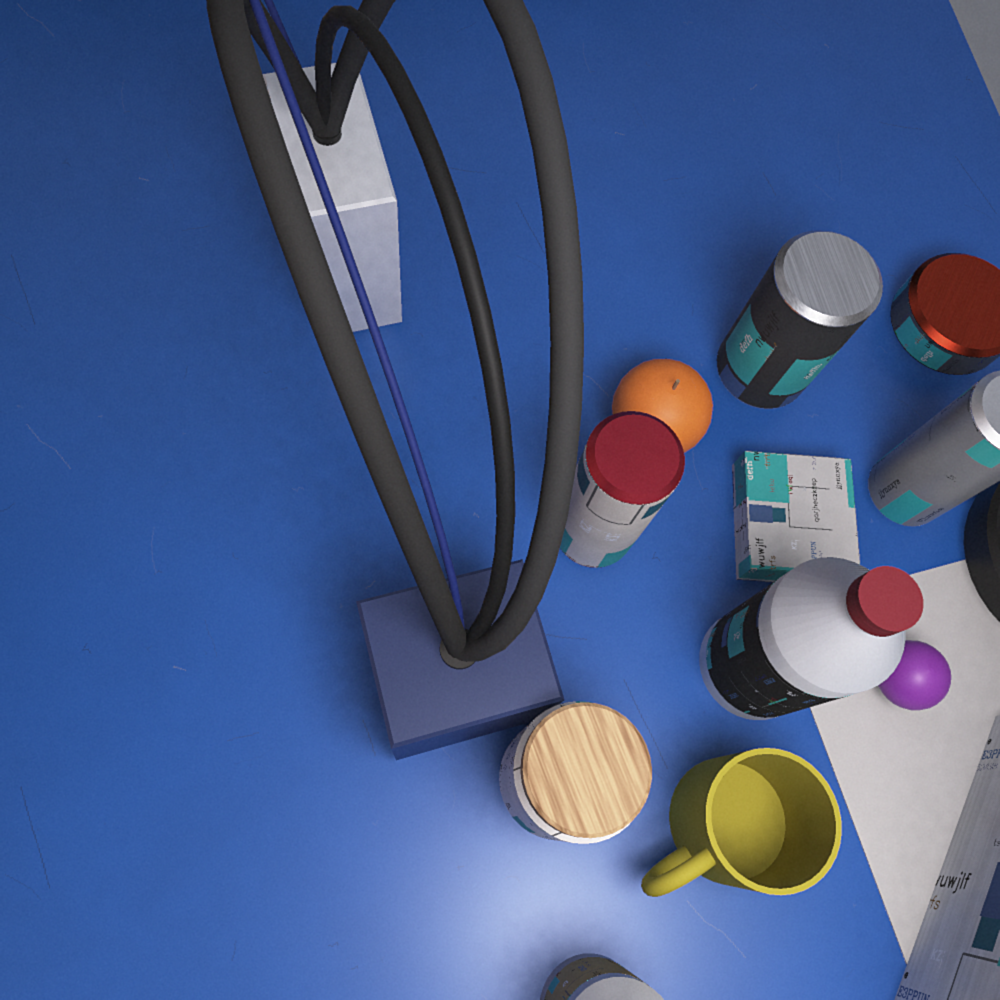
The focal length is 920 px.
> Estimate the true distance between the bottle at (810, 638) and the can at (798, 318).
Approximately 20.0 cm
> the depth at the bottle at (810, 638)?
Approximately 44.3 cm
> Please tell me the depth of the can at (798, 318) as seen from the camera.
Approximately 53.8 cm
> How far are point (945, 339) and point (883, 471) from each other?
Approximately 11.2 cm
> Taking depth into account, what's the distance between point (953, 531) and point (759, 582)?
Approximately 14.5 cm
> Straight-line distance, point (436, 496) to point (934, 562)?
Approximately 33.8 cm
> So how far away from us is point (934, 562) in this picture?
Approximately 61.7 cm
> What's the z-distance of point (436, 496) from the camera?
Approximately 60.5 cm
